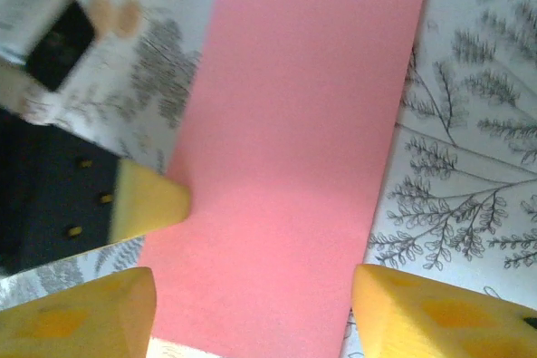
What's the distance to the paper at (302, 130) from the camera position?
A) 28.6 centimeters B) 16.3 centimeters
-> B
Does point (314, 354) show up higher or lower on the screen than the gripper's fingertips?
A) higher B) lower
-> B
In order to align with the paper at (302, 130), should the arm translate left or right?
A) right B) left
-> A
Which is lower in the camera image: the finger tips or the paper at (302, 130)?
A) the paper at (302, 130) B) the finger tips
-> B
